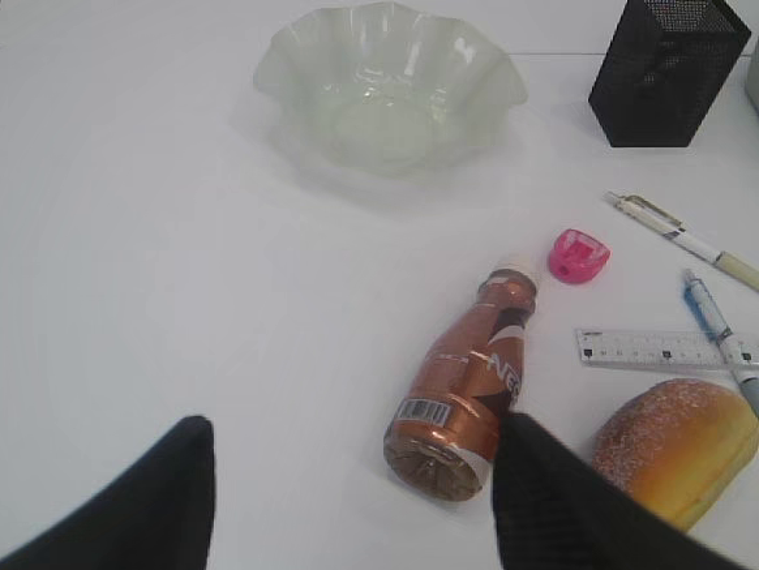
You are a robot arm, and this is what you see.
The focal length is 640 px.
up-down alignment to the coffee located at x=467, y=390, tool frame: down: 97 mm
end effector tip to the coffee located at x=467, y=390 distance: 228 mm
